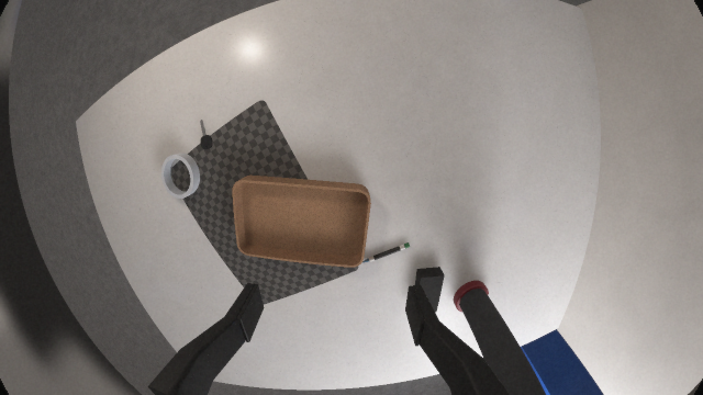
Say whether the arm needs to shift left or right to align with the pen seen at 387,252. right
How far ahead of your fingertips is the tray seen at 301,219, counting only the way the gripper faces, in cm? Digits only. 32.0
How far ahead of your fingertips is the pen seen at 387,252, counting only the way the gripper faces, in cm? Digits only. 31.6
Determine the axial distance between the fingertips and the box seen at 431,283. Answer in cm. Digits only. 29.3
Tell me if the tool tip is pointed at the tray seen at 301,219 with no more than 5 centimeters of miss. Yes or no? no
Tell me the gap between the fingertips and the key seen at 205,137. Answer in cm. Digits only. 42.4
